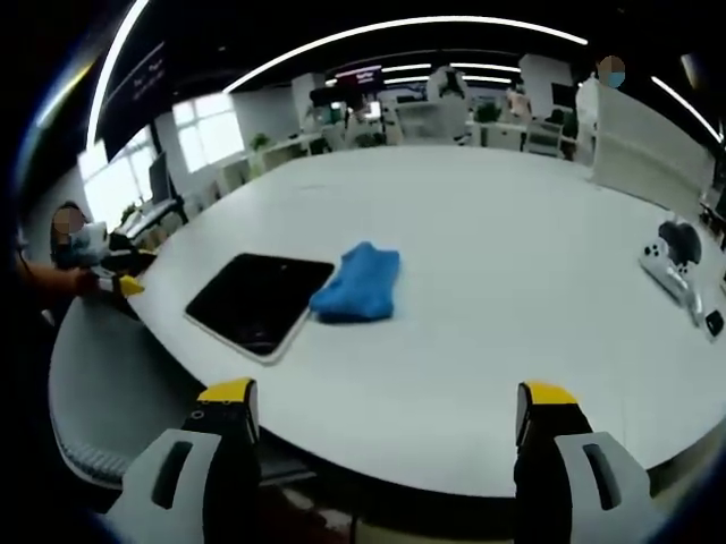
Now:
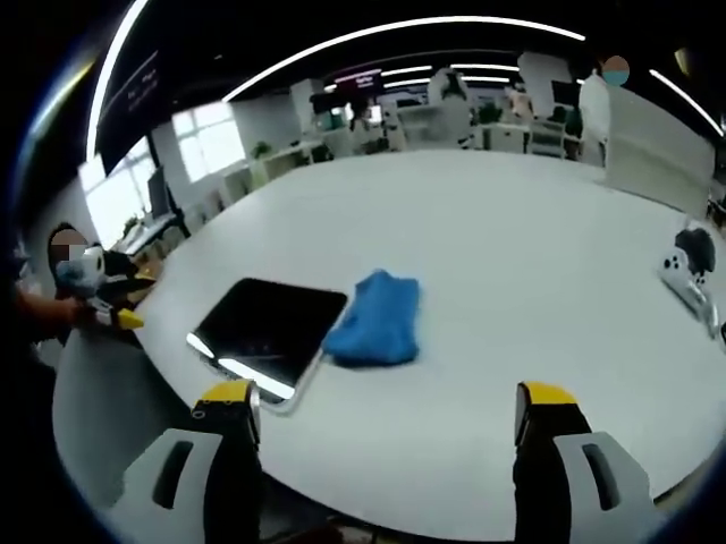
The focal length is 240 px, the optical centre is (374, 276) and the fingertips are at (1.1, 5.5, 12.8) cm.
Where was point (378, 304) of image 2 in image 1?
[361, 270]
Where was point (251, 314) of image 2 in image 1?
[246, 282]
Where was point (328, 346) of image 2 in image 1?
[313, 304]
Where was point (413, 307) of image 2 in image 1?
[393, 274]
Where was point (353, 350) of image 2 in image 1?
[335, 307]
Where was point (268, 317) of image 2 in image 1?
[261, 285]
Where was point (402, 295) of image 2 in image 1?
[383, 263]
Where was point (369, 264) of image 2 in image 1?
[356, 239]
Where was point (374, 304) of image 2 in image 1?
[358, 270]
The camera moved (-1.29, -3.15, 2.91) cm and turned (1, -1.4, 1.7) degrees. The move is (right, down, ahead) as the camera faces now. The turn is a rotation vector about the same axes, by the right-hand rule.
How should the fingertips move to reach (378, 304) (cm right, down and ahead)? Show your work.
Match in image 1: (361, 270)
Lens distortion: small
Corrected for the turn = (361, 270) rotated by (-1, 1.4, -1.7) degrees = (367, 274)
Parallax in y = 274 - 304 = -30 px
Pixels from centre = 274 - 276 = -2 px
Depth = (focal length * move down - pixels from centre * move ahead) / parallax = (240 * (-3.15) - (-2) * 2.91) / (-30) = (-756 - (-5.82)) / (-30) = -750.18 / (-30) = 25.0 cm
Right of the camera = (x - centre x) * depth / focal length = (378 - 374) * 25.0 / 240 = 0.4 cm
Down from the camera = (y - centre y) * depth / focal length = (304 - 276) * 25.0 / 240 = 2.9 cm
Offset = (right, down, depth) - fingertips = (0.4, 2.9, 25.0) - (1.1, 5.5, 12.8) = (-0.7, -2.6, 12.2) cm
Between the fingers? no
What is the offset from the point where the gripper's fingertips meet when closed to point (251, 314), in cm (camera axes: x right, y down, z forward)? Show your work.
Match in image 1: (246, 282)
Lens distortion: too large to triangulate
Depth ≈ 30.0 cm
Right of the camera ≈ -17.3 cm
Down from the camera ≈ 5.4 cm
Offset = (right, down, depth) - fingertips = (-17.3, 5.4, 30.0) - (1.1, 5.5, 12.8) = (-18.4, -0.1, 17.2) cm
Between the fingers? no
